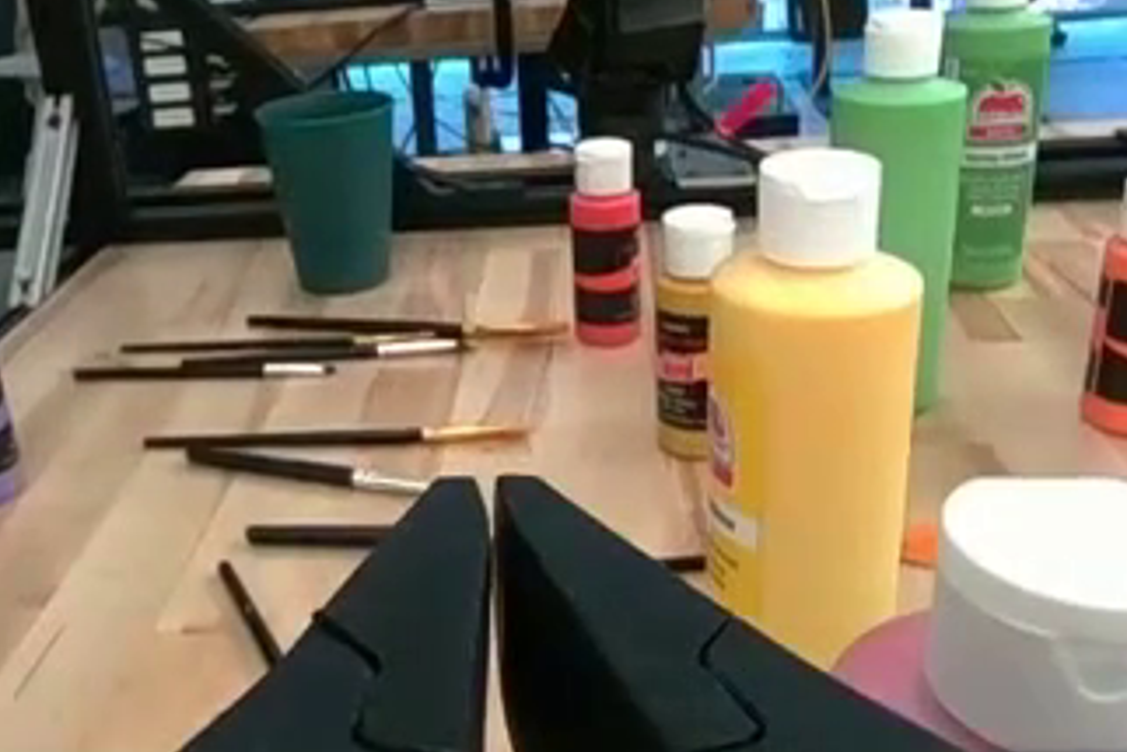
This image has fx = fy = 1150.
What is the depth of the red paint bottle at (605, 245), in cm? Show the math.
Actual size ≈ 10.1 cm
Endpoints: (605, 141), (605, 344)
Apparent size = 344 - 141 = 203 px
Depth = focal length · actual size / apparent size = 1150 · 10.1 / 203 = 57.2 cm
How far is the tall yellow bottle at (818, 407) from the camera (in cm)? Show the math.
Actual size ≈ 4.6 cm
Endpoints: (711, 399), (910, 414)
Apparent size = √((910 - 711)² + (414 - 399)²) = 200 px
Depth = focal length · actual size / apparent size = 1150 · 4.6 / 200 = 26.4 cm
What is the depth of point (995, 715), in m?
0.127
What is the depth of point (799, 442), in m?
0.270
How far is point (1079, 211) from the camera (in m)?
0.683
